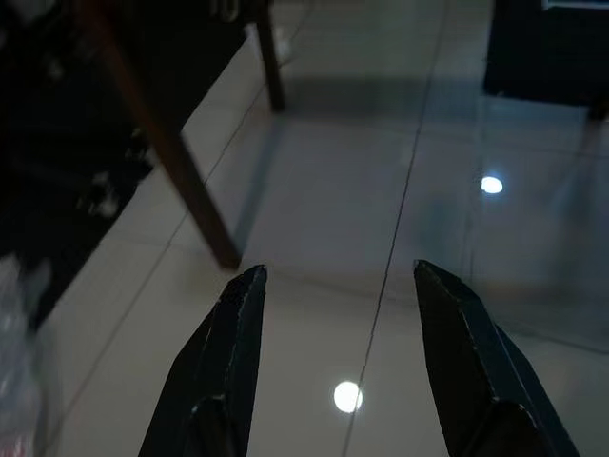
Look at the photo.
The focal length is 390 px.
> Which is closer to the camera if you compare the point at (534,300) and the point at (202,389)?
In the depth comparison of the point at (534,300) and the point at (202,389), the closer one is the point at (202,389).
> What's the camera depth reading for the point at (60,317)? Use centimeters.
Along the camera's viewing axis, the point at (60,317) is 88.7 cm out.
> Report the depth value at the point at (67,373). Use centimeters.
Seen from the camera, the point at (67,373) lies at a depth of 82.4 cm.
